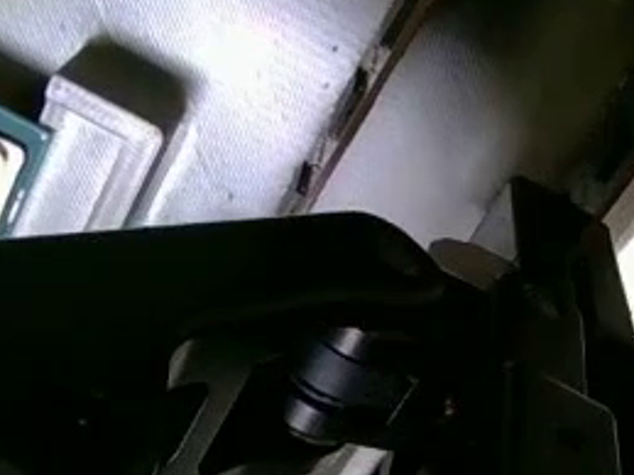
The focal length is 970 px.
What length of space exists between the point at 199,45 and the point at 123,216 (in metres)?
0.03

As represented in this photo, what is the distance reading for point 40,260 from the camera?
0.300ft

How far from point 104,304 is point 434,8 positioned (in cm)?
7.9

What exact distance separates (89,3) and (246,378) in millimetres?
74

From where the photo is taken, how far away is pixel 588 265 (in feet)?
0.42

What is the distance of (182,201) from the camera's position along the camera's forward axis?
16.7 cm

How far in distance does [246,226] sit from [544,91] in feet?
0.21

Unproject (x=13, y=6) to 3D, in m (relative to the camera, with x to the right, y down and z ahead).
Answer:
(-0.044, -0.034, 0.155)

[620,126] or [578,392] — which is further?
[620,126]

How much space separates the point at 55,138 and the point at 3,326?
0.07 m

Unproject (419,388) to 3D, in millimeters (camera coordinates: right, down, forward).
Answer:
(12, 18, 112)

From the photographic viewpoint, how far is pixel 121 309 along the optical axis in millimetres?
90

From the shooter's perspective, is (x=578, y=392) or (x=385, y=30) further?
(x=385, y=30)

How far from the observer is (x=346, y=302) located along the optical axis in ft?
0.34

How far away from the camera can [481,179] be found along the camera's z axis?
158mm

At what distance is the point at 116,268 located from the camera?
0.10m

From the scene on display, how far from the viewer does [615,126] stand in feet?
0.50

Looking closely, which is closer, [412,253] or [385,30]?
[412,253]

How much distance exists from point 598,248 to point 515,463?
0.197ft

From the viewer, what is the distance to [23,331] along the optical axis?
8.3 centimetres

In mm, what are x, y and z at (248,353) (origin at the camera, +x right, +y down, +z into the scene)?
(-7, 12, 101)
